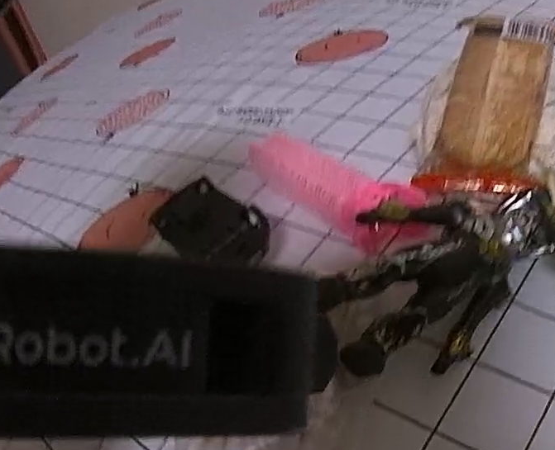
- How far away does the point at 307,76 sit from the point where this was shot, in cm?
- roughly 36.2 cm
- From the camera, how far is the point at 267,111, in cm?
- roughly 33.8 cm
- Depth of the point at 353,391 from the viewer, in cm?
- roughly 16.4 cm
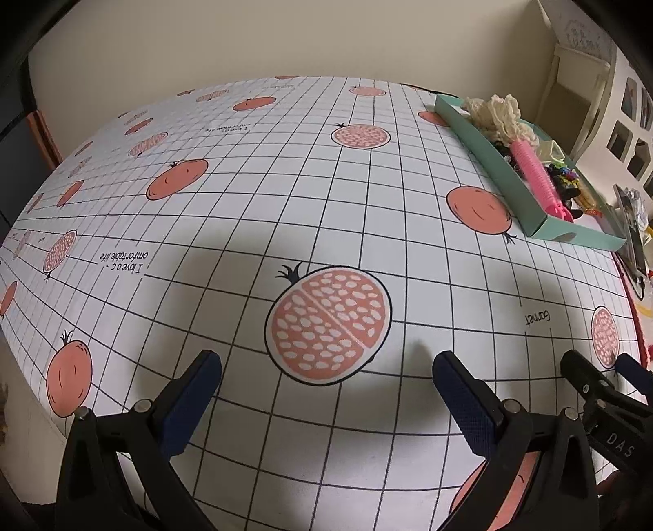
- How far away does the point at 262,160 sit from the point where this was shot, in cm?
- roughly 21.1 cm
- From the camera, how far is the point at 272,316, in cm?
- roughly 12.9 cm
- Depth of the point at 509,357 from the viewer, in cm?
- roughly 11.3 cm
